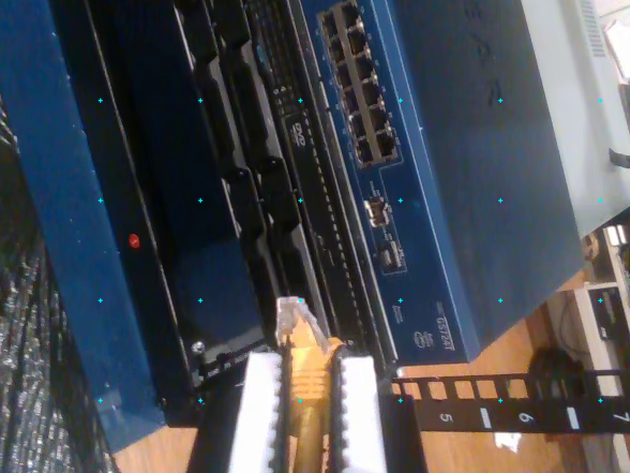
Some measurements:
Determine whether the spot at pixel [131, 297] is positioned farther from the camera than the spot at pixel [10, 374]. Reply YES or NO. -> YES
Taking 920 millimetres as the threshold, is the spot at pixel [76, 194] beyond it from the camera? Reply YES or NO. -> NO
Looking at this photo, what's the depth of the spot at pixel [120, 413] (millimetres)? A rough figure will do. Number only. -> 485
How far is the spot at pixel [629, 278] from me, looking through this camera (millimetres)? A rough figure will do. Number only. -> 2709
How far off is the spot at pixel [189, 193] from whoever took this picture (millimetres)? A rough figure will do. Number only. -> 454
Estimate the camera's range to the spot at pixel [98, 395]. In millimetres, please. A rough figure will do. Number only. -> 476
